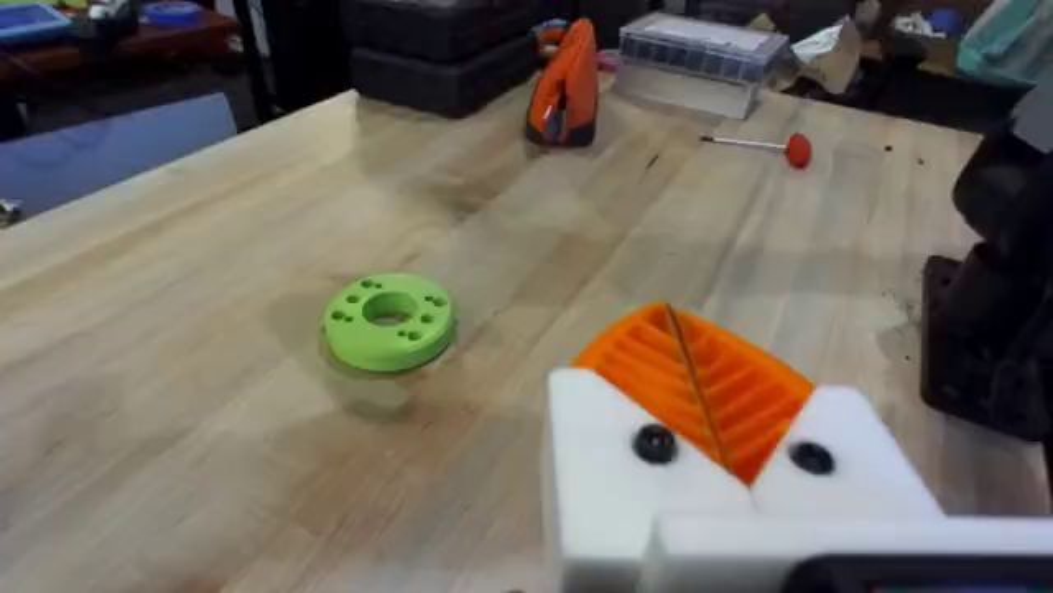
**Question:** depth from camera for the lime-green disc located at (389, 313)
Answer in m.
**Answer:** 0.44 meters

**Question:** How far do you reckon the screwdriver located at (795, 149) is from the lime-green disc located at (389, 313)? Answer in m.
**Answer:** 0.51 meters

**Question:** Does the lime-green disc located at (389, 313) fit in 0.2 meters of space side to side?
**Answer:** Yes

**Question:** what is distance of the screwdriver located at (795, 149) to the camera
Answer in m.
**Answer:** 0.68 meters

